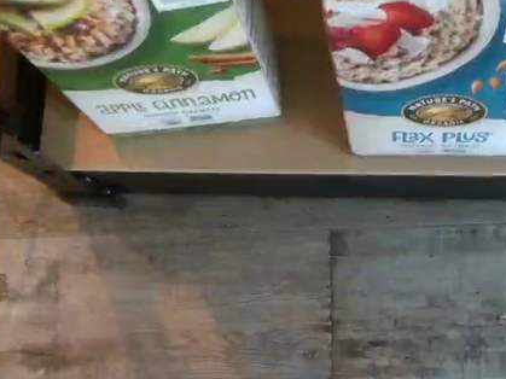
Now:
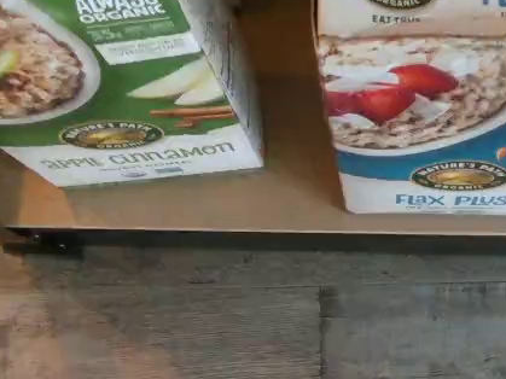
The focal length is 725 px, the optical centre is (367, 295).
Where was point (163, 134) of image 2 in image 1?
[197, 79]
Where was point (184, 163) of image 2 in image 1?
[213, 110]
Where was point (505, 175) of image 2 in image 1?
[481, 109]
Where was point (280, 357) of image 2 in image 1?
[296, 291]
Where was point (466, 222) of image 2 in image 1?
[455, 163]
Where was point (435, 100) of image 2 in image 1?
[417, 36]
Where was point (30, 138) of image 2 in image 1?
[90, 82]
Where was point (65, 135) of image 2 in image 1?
[118, 80]
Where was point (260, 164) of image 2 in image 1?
[277, 113]
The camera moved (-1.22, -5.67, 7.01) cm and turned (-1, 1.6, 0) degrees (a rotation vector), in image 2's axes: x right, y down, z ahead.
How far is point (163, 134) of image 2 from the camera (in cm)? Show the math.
Match in image 1: (197, 79)
Lens distortion: small
Corrected for the turn = (197, 79) rotated by (1, -1.6, 0) degrees = (175, 64)
Parallax in y = 64 - 134 = -70 px
Pixels from centre = 64 - 295 = -231 px
Depth = (focal length * move down - pixels from centre * move ahead) / parallax = (725 * (-5.67) - (-231) * 7.01) / (-70) = (-4110.75 - (-1619.31)) / (-70) = -2491.44 / (-70) = 35.6 cm
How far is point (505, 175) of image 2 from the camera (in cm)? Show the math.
Match in image 1: (481, 109)
Lens distortion: small
Corrected for the turn = (481, 109) rotated by (1, -1.6, 0) degrees = (461, 96)
Parallax in y = 96 - 175 = -79 px
Pixels from centre = 96 - 295 = -199 px
Depth = (focal length * move down - pixels from centre * move ahead) / parallax = (725 * (-5.67) - (-199) * 7.01) / (-79) = (-4110.75 - (-1394.99)) / (-79) = -2715.76 / (-79) = 34.4 cm
